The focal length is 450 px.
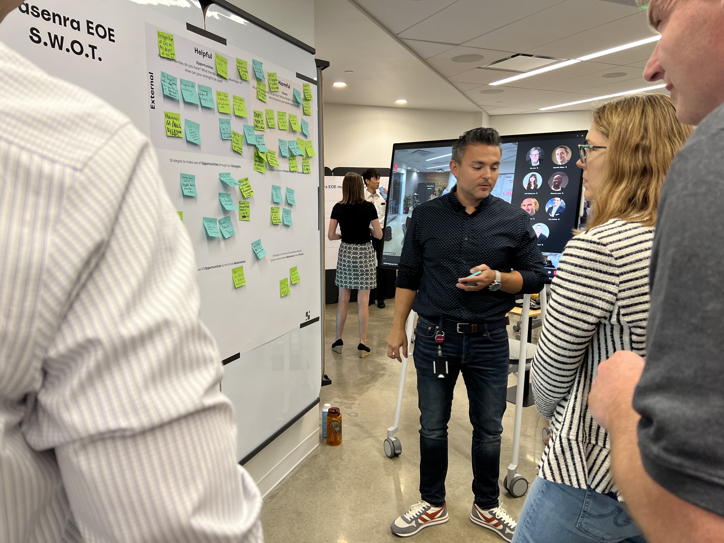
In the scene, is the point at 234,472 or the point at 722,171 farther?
the point at 234,472

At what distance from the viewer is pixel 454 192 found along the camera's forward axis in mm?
2033

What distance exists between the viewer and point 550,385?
1.09m

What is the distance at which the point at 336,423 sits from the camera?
279 cm

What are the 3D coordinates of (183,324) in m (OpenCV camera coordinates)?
(-0.17, 0.05, 0.41)

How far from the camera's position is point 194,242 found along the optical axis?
5.75 ft

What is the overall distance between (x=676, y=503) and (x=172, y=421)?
45cm

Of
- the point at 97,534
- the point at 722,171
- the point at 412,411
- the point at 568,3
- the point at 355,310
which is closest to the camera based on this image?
the point at 722,171

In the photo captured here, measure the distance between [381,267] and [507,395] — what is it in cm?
142

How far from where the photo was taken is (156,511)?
0.41 metres

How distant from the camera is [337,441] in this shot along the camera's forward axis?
2.81 metres

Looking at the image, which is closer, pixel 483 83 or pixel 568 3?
pixel 568 3

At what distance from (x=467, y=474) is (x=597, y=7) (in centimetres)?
411

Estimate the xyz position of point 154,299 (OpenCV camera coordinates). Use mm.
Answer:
(-189, 25, 406)

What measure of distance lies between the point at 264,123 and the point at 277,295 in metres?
0.83

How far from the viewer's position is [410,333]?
251cm

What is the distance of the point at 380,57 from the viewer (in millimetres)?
5328

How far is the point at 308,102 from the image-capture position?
95.6 inches

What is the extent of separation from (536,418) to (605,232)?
261 cm

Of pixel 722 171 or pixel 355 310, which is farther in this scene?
pixel 355 310

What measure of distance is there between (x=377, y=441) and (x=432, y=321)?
1.26 m

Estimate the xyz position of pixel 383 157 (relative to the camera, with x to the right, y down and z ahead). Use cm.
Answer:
(40, -212, 828)

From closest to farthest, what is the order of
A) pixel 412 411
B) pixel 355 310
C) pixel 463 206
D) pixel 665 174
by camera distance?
pixel 665 174, pixel 463 206, pixel 412 411, pixel 355 310
